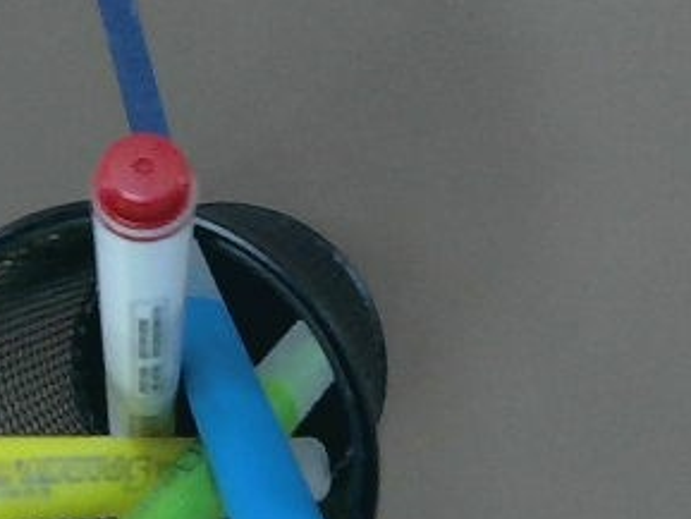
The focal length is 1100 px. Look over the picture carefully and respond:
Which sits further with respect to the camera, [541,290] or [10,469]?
[541,290]

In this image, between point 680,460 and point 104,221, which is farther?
point 680,460

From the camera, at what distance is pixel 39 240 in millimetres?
196

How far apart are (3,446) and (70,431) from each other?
76 mm

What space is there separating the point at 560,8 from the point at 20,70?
0.142 metres

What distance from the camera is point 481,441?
28.5 centimetres

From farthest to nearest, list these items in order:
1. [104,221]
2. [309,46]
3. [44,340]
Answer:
1. [309,46]
2. [44,340]
3. [104,221]

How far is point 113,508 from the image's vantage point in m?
0.217

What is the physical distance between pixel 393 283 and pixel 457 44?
0.063m

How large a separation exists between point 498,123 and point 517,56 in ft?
0.057

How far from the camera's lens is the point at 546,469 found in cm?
28.4

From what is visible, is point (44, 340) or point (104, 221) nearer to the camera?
point (104, 221)

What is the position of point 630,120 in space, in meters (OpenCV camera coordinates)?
(0.070, -0.034, 0.275)

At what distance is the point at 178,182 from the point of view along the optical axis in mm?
162

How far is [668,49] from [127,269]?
0.161 metres

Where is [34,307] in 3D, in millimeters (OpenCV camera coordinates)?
(-70, 11, 246)

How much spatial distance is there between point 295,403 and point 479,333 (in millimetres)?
59

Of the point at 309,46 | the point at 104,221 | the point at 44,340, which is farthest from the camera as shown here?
the point at 309,46

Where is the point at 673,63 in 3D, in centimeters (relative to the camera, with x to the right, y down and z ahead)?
(8.0, -4.8, 27.3)

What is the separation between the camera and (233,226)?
0.192 meters

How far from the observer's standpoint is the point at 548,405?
283mm

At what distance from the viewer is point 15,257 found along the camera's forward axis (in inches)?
7.93

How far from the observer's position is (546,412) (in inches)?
11.15
